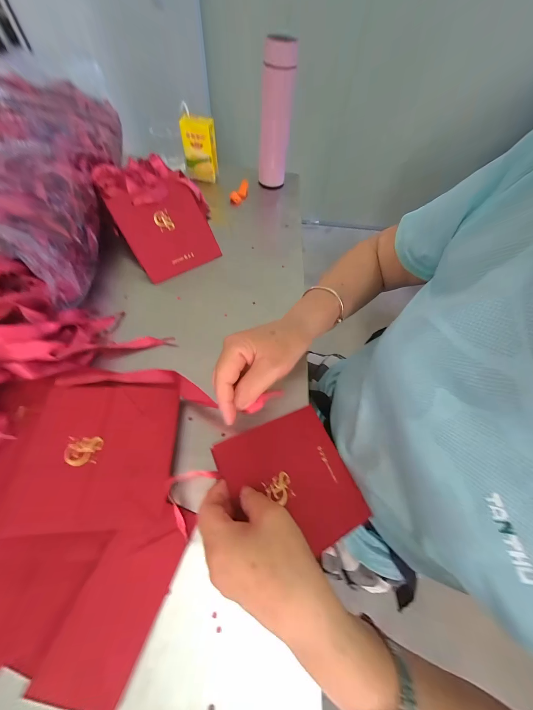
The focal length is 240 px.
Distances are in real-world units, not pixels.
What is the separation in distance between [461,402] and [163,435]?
0.29 meters

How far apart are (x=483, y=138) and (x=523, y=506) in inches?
69.94

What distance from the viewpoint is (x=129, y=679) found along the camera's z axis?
196 mm

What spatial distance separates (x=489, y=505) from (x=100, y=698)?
1.073 feet

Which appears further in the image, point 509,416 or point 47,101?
point 47,101

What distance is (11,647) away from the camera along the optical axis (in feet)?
0.61

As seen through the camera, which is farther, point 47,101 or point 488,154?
point 488,154

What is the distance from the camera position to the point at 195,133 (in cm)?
50.1

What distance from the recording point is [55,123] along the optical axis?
0.41m

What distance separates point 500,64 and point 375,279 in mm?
1387

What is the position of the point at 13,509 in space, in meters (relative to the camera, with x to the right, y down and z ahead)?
(-0.237, 0.144, 0.221)

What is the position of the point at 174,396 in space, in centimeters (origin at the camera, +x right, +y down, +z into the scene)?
(-11.4, 5.2, 29.4)

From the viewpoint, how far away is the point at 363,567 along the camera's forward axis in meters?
0.36

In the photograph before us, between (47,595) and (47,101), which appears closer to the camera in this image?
(47,595)

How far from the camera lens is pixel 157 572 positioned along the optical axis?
22.7cm

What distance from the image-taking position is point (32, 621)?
0.19 meters

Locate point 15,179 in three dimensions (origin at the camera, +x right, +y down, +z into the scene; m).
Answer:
(-0.347, -0.243, 0.327)

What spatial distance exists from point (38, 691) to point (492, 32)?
1.71m

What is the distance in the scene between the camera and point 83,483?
236 mm

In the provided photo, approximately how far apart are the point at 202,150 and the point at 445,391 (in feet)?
2.16

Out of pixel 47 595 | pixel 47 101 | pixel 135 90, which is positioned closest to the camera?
pixel 47 595

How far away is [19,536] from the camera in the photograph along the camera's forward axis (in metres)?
0.21

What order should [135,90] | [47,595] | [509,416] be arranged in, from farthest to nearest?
[135,90], [47,595], [509,416]
